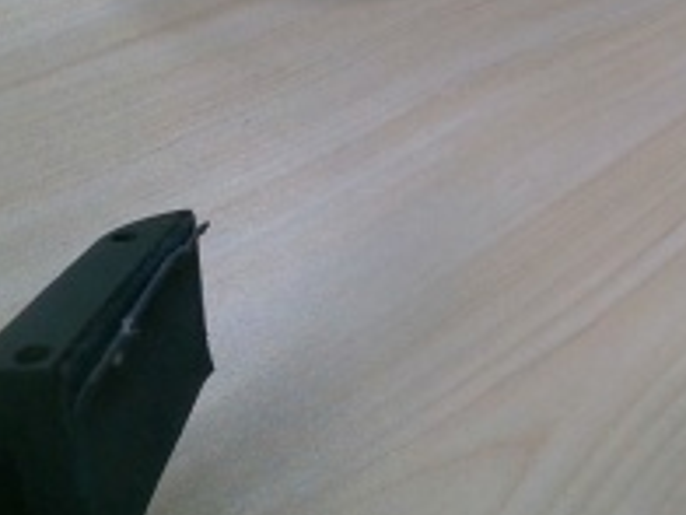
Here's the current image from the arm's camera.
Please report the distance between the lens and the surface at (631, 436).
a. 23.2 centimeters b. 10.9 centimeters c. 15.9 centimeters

c

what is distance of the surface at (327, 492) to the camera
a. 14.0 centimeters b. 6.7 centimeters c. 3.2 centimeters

a

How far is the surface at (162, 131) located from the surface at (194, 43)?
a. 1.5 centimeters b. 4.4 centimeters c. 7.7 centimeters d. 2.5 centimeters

d

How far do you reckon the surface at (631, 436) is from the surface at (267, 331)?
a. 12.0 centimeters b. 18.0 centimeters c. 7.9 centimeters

c

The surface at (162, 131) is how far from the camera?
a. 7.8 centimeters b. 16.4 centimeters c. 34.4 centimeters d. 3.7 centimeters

b

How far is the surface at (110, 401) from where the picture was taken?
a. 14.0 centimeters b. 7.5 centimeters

b

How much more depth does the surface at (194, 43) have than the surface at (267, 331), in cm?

2.5 centimeters.

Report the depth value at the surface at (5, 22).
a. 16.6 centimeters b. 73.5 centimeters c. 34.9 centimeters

a

